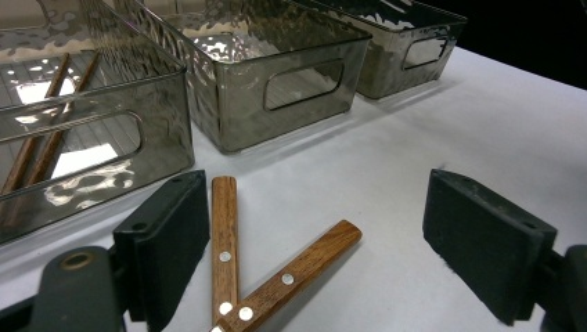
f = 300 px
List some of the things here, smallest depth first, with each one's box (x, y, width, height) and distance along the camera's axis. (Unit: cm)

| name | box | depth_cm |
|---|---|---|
| clear gray plastic bin | [0, 0, 194, 243] | 15.2 |
| wooden handle knife | [212, 220, 149, 112] | 15.3 |
| wooden handle knife | [212, 177, 28, 145] | 18.2 |
| brown wooden chopstick | [1, 53, 70, 142] | 19.5 |
| clear gray plastic bin | [116, 0, 255, 154] | 20.5 |
| brown wooden chopstick | [24, 53, 74, 134] | 21.7 |
| clear gray plastic bin | [296, 0, 171, 100] | 31.2 |

